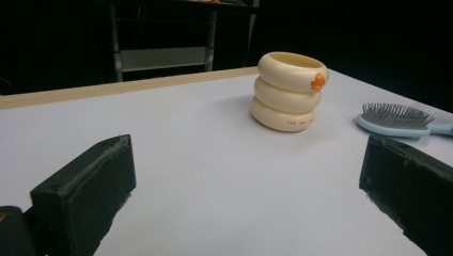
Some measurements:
**Question:** Can you tell whether the ringed holder at [290, 92] is broader than 50 mm? (Y/N)
**Answer:** Y

